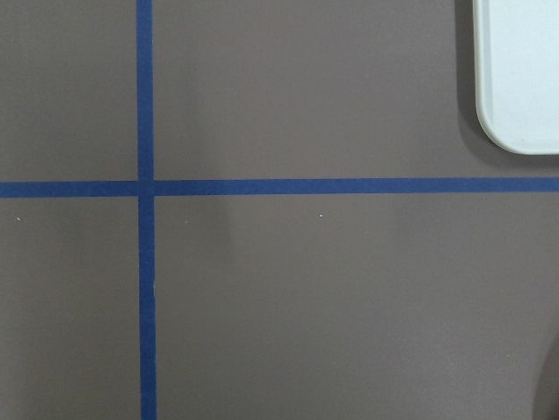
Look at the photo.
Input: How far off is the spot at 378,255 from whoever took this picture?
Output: 276 millimetres
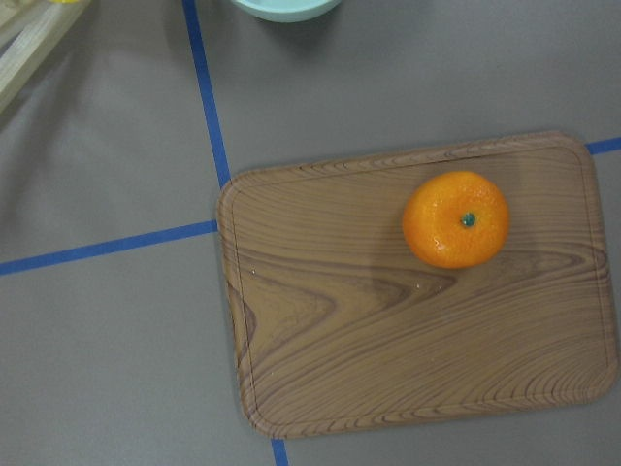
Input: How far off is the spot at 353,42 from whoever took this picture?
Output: 375 millimetres
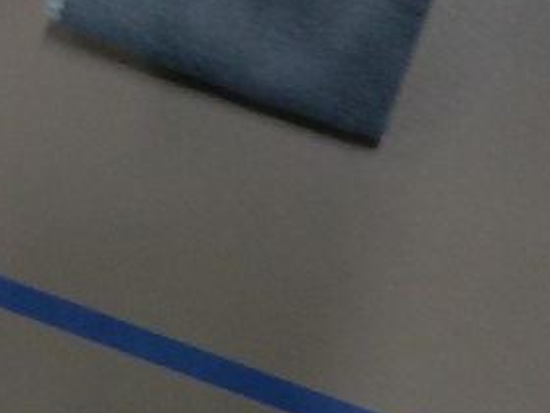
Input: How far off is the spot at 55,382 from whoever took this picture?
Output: 320 millimetres
